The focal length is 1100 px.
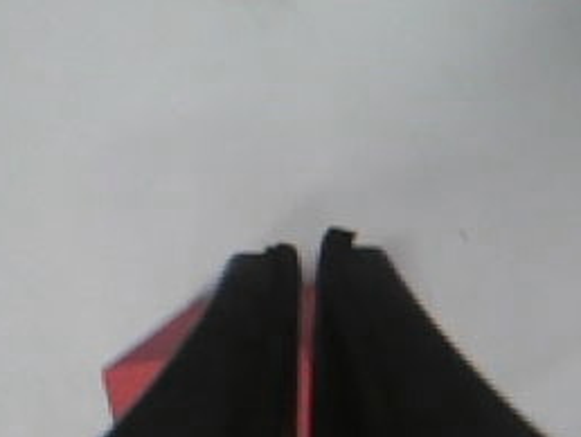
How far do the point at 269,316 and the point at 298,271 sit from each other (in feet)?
0.051

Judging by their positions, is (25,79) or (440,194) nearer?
(440,194)

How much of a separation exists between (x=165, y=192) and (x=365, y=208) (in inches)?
2.68

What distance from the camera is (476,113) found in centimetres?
31.8

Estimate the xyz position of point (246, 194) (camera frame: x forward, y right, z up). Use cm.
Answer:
(35.0, -1.4, 0.7)

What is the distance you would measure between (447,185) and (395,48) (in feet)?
0.142

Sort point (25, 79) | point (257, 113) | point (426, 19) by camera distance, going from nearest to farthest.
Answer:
point (426, 19)
point (257, 113)
point (25, 79)

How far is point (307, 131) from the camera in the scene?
0.338 meters

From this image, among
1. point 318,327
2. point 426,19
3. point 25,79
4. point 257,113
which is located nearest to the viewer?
point 318,327

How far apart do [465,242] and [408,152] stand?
31mm

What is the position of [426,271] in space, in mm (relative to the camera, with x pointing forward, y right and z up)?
(334, 41, -15)

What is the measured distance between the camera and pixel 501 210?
321mm

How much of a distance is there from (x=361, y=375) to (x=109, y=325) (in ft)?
0.974

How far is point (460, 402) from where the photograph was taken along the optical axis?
87 millimetres

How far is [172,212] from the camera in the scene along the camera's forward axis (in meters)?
0.361

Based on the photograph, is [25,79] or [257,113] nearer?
[257,113]

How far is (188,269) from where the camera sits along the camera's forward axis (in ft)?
1.193

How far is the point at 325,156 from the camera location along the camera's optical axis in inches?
13.31

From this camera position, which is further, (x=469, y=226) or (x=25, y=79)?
(x=25, y=79)

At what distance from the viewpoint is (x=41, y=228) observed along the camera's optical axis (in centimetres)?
38.3

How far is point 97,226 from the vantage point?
373 mm

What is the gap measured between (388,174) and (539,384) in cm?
7.4

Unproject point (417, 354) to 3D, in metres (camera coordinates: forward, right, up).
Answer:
(0.095, 0.011, -0.011)
